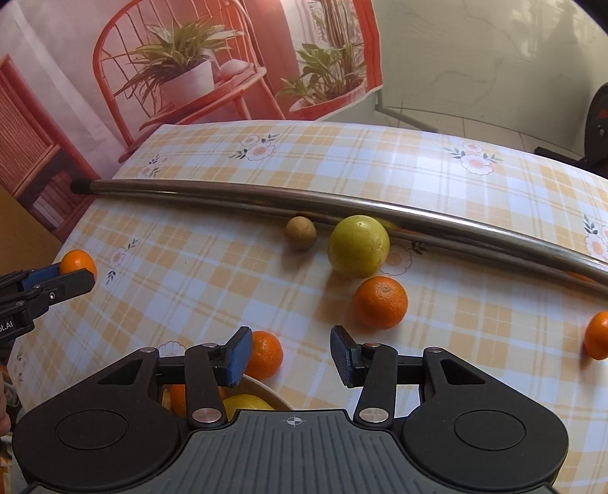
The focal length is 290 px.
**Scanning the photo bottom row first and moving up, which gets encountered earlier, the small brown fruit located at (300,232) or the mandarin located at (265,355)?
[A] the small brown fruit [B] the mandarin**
[B] the mandarin

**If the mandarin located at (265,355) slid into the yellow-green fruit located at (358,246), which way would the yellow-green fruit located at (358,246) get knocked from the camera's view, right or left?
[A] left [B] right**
[B] right

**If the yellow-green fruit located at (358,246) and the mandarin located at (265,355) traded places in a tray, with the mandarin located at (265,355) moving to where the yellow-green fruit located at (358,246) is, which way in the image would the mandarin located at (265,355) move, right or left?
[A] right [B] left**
[A] right

